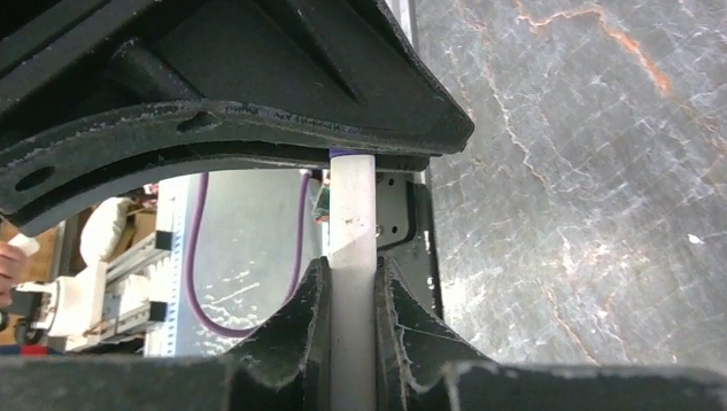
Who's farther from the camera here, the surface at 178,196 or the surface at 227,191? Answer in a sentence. Checking the surface at 178,196 against the surface at 227,191, the farther from the camera turns out to be the surface at 178,196.
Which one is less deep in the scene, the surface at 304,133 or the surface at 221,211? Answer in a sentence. Measured from the camera, the closer of the surface at 304,133 and the surface at 221,211 is the surface at 304,133.
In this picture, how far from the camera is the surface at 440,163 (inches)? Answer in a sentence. The surface at 440,163 appears at a camera distance of 14.8 in.
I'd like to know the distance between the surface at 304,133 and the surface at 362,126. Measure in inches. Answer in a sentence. The straight-line distance between the surface at 304,133 and the surface at 362,126 is 0.6 in.
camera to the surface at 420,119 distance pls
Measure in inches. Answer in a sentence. Seen from the camera, the surface at 420,119 lies at a depth of 5.6 in.
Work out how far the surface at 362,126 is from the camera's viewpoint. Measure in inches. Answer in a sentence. The camera is separated from the surface at 362,126 by 5.2 in.
